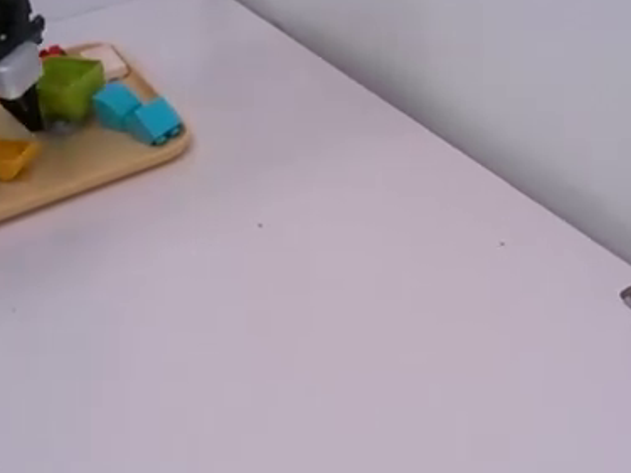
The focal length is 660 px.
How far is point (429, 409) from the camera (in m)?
0.361
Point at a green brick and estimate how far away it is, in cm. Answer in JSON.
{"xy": [71, 90], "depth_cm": 58.2}
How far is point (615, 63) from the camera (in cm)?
41.6
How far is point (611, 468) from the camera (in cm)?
32.8
